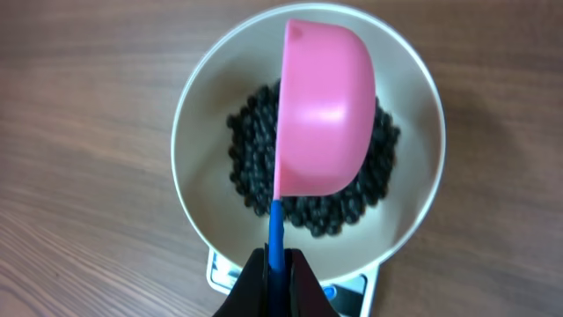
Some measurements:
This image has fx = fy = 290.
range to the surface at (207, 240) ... 18.2 cm
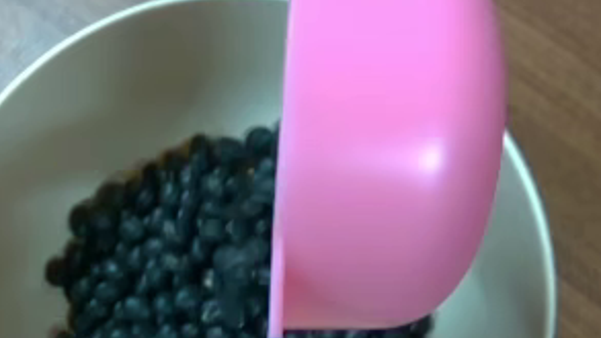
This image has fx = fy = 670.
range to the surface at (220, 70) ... 23.0 cm
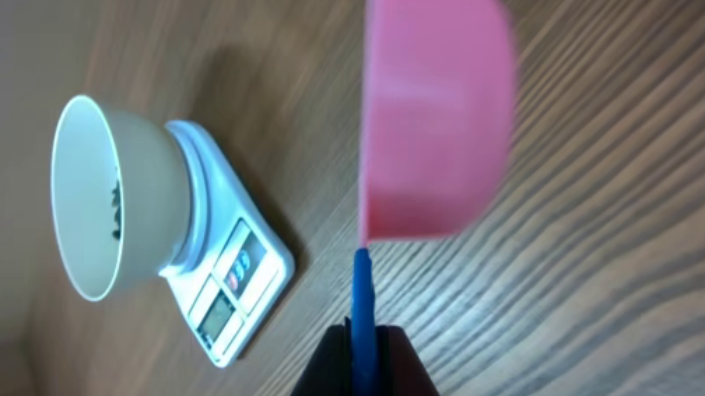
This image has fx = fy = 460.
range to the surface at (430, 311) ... 27.7 cm
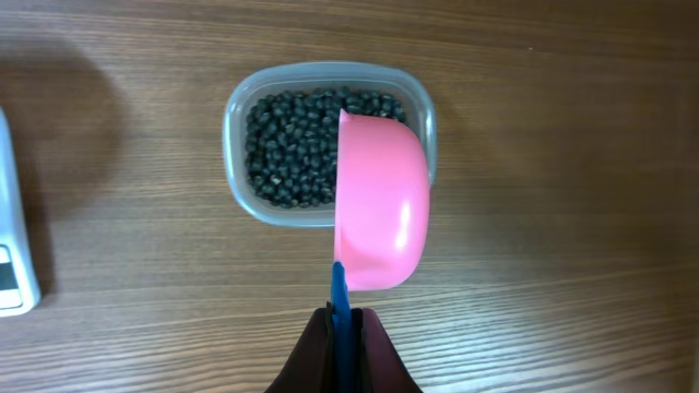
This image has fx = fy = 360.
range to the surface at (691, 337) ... 46.2 cm
